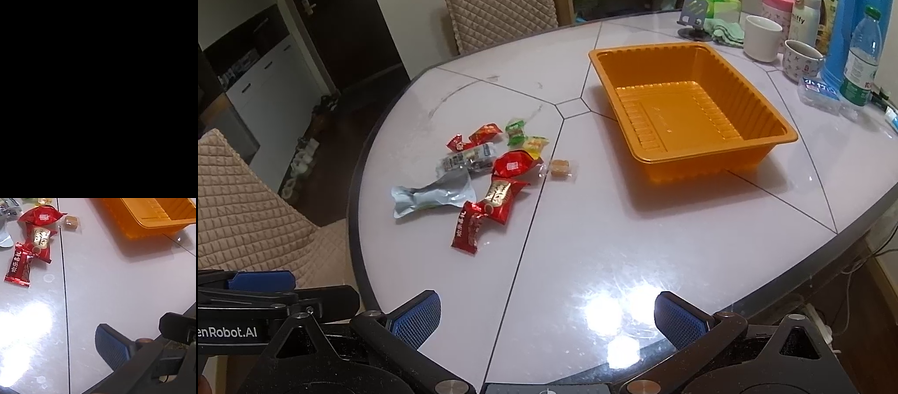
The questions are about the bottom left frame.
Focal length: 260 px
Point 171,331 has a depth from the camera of 18.5 cm.
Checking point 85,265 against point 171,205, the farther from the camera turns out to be point 171,205.
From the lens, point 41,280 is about 35.1 cm away.
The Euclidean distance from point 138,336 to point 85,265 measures 13.7 cm.
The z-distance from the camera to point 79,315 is 35.0 cm.
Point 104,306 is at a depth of 37.5 cm.
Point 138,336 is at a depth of 37.6 cm.
